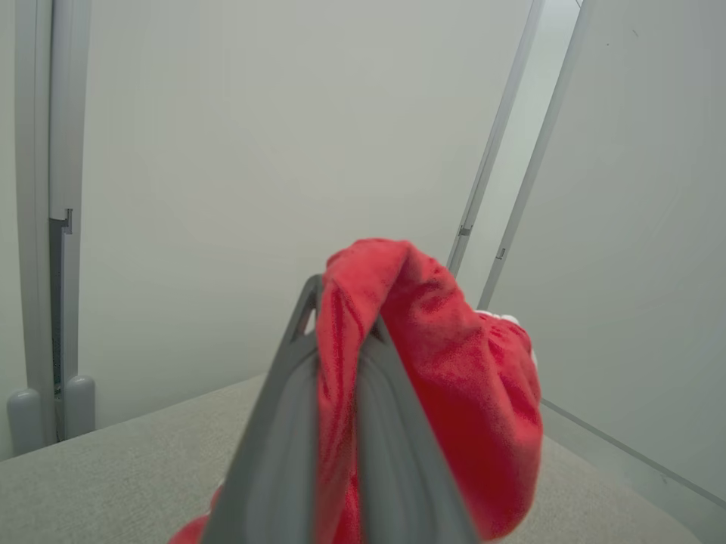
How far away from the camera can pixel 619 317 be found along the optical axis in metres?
0.924

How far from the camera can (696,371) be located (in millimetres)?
816

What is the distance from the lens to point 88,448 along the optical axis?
0.321m

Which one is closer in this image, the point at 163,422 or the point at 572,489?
the point at 163,422

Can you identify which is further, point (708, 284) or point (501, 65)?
point (501, 65)

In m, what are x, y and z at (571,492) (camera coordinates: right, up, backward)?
(0.229, -0.243, -0.417)

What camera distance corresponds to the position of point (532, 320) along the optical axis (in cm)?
108.9

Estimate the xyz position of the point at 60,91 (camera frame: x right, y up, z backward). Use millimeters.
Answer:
(-364, 217, -408)

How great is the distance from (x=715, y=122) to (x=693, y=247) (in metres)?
0.262

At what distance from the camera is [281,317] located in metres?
0.808

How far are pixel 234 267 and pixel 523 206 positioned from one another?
0.832 metres

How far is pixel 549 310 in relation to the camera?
105.4cm

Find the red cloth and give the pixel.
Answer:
(435, 378)

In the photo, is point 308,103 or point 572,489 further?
point 308,103

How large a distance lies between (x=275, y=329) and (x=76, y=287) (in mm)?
390

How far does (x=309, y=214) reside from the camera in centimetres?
75.5

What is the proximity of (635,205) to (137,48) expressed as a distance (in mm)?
1036

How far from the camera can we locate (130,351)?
0.594 metres
